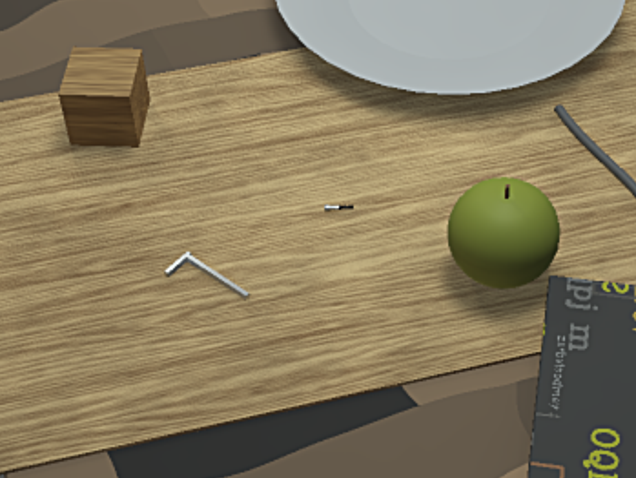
Looking at this photo, is the surface at column 42, row 26 or the surface at column 593, row 473 farther from where the picture was taken?

surface at column 42, row 26

Is the separation between the surface at column 370, row 50 and the camera under 2 meters? Answer yes or no.

yes

Can you estimate how far the surface at column 593, row 473 is from the cube near column 104, row 97? Give it in m. Digits only.

0.390

Not the pixel distance, the real one: how far is the surface at column 42, row 26 from the surface at column 607, row 358? Give it in m. Digits only.

0.488

Say which is nearer to the lens: the surface at column 527, row 232 or the surface at column 564, row 2.

surface at column 527, row 232

